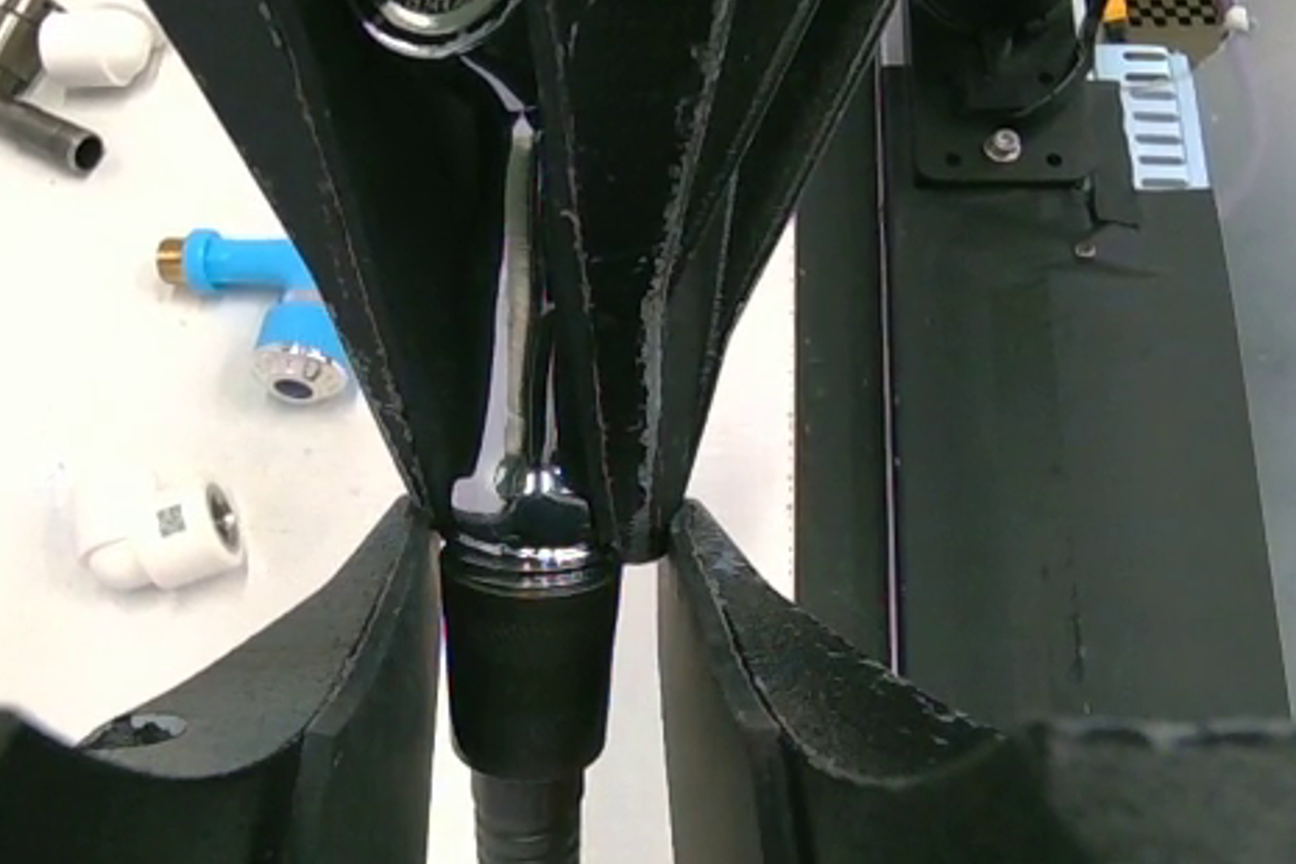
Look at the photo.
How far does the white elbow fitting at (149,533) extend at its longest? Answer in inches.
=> I'd guess 2 inches.
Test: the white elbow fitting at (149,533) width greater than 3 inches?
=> No
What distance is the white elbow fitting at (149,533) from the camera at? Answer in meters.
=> Around 0.40 meters.
